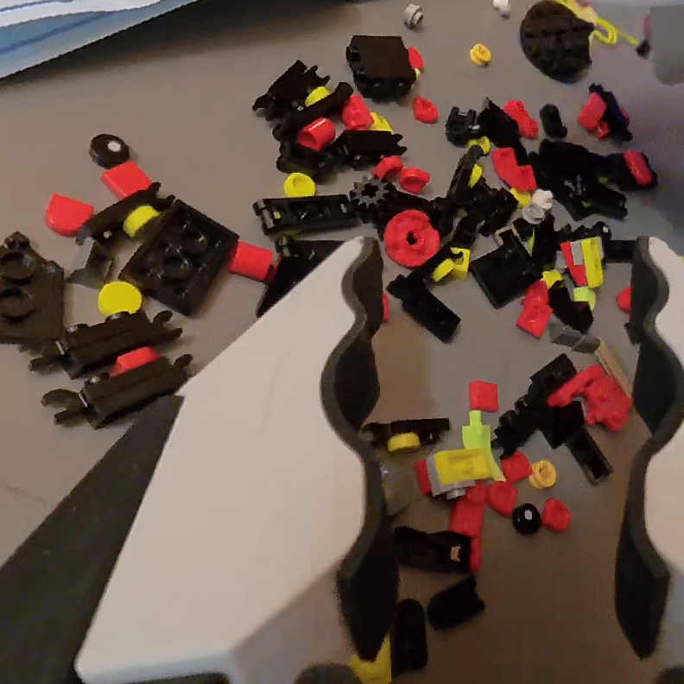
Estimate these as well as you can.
### What distance is point x=13, y=37 from the camera at?
0.17 meters

### which of point x=668, y=566 and point x=220, y=216 does the camera see from farther away
Point x=220, y=216

### How far do you reckon point x=668, y=566 is from point x=467, y=394?
0.13 meters

### Can you tell me whether point x=438, y=94 or point x=467, y=394 is closer to the camera?
Point x=467, y=394

### Please report the distance between the lens and point x=395, y=472.
0.17 meters

### Looking at this photo, what's the depth of point x=541, y=375?
0.20 meters

### Find the distance between point x=395, y=472 and point x=438, y=94.
0.14 meters

